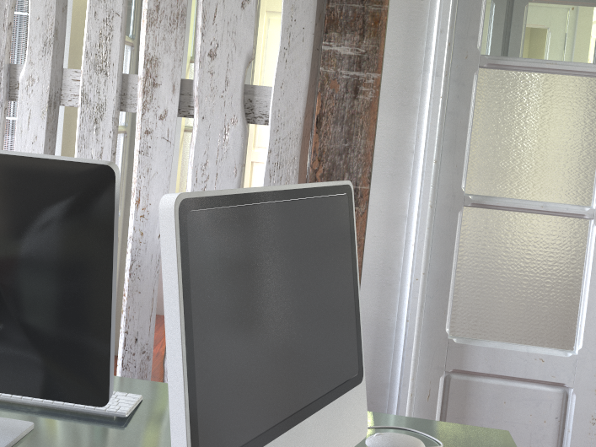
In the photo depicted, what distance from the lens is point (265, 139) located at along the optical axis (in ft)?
18.8

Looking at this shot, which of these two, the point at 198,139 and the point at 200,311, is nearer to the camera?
the point at 200,311

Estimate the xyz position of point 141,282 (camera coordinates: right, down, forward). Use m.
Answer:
(-0.49, 0.19, 2.34)

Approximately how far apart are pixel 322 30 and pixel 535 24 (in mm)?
618

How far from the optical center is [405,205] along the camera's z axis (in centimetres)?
222

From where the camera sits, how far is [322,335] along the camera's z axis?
1132 mm

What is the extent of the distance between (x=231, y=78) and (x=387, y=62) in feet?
1.54

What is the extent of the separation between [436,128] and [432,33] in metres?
0.27

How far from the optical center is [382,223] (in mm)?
2226

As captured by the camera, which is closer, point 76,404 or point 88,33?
point 76,404

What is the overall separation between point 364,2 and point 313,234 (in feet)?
4.04

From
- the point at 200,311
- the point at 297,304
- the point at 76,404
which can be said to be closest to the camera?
the point at 200,311

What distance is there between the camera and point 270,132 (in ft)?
7.39

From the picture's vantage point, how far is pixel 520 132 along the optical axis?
223 cm

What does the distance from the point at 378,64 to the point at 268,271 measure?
1308 mm

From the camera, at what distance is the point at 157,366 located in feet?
12.4

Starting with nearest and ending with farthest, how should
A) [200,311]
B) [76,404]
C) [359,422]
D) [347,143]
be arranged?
[200,311], [359,422], [76,404], [347,143]

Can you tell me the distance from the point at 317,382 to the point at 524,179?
1349mm

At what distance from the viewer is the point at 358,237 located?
2237 mm

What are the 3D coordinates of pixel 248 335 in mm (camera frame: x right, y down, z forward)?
(-63, 139, 951)

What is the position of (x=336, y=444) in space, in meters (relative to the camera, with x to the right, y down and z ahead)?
(0.06, 0.33, 1.16)

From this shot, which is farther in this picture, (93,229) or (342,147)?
(342,147)

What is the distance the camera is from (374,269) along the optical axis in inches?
88.5
